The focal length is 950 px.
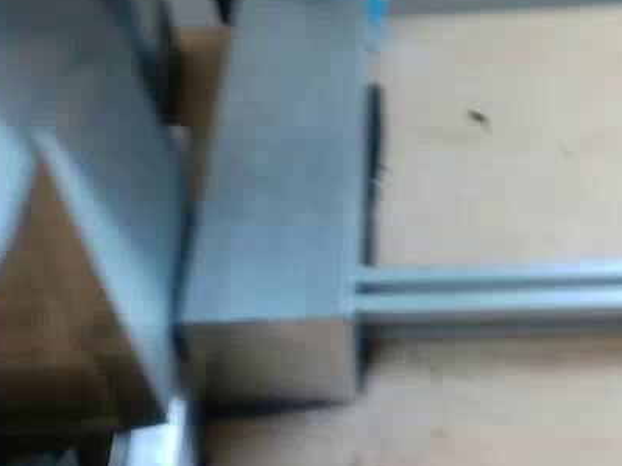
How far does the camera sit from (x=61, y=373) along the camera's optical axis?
1.307 ft

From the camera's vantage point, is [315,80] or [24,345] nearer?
[24,345]

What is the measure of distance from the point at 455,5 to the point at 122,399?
0.937m

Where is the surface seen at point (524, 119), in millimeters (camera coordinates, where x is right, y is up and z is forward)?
(133, 71, 596)

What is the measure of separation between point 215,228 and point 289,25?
15.2 centimetres

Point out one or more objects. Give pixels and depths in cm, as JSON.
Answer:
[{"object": "aluminium rail", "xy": [566, 284], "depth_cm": 48.2}, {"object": "wooden table", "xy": [549, 136], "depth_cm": 58.5}]

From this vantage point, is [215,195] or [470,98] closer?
[215,195]

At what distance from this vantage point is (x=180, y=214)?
0.467 meters

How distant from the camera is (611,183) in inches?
21.87

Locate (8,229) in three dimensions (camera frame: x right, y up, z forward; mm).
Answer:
(-88, 1, 282)

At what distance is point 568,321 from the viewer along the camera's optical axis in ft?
1.593

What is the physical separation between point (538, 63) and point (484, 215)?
134 mm

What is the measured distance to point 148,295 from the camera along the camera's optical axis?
40.9cm

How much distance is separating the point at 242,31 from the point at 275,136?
0.289ft

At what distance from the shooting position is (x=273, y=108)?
51.3 centimetres

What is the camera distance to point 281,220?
463 millimetres

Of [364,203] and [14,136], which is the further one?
[364,203]

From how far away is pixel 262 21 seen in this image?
560mm
